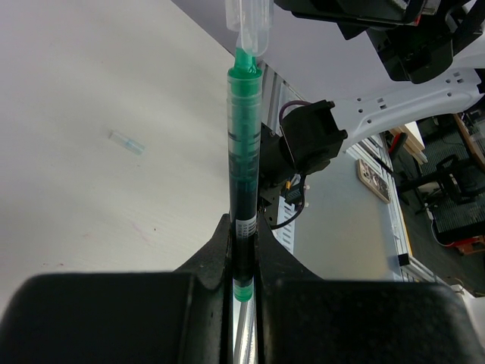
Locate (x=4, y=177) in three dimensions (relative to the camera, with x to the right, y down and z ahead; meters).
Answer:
(-0.213, -0.006, 0.258)

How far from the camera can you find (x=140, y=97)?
0.399 m

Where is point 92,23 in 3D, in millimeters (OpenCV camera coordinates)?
(-207, -215, 395)

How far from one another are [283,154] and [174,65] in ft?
0.739

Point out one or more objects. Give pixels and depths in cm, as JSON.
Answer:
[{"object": "thin dark pen", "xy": [244, 159], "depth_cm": 9.1}, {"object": "pale-blue cap", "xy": [127, 141], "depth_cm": 35.6}]

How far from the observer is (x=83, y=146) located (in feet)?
1.040

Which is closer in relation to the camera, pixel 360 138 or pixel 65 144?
pixel 65 144

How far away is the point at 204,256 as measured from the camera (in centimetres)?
9.6

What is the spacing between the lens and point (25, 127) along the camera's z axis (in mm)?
286

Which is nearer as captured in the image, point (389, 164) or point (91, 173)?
point (91, 173)

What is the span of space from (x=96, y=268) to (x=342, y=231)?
47.7 cm

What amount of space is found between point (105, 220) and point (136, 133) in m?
0.121

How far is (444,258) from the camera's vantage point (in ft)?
12.086

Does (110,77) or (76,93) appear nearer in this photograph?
(76,93)

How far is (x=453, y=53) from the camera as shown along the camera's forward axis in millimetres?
238

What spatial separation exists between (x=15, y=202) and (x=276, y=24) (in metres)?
0.563

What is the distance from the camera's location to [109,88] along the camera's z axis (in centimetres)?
37.0

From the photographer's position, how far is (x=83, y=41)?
0.372 m
